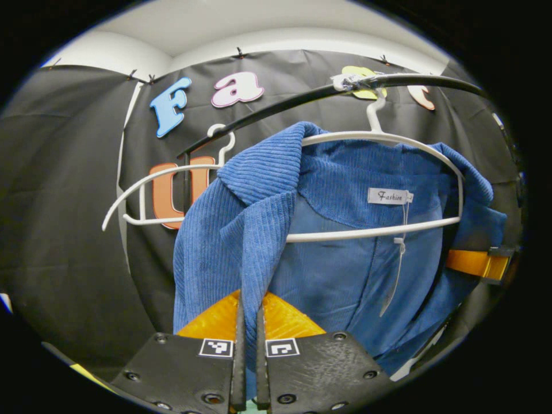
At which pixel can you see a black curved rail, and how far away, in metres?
[286,103], 0.189 metres

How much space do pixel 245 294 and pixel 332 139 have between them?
145 millimetres

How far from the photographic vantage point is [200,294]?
115 mm

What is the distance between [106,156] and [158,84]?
504 millimetres

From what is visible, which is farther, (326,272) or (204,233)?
(326,272)

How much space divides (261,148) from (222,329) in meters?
0.137

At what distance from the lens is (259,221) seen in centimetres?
11.5

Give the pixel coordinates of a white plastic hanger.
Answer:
(379, 135)

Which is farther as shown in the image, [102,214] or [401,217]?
[102,214]

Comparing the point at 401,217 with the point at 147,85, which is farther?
the point at 147,85

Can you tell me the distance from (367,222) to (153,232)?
736mm

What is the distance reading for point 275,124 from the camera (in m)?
0.552

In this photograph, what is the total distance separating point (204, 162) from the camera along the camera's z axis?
592mm

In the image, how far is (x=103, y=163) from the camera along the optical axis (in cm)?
47.7

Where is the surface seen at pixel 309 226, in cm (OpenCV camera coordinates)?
(2.8, 1.8, 15.4)

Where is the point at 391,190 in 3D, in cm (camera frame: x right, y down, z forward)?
(10.9, -1.8, 14.8)

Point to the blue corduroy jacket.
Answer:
[325,270]

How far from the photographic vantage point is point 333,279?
0.162m

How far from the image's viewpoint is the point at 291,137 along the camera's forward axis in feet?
0.422

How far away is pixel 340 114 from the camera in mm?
522
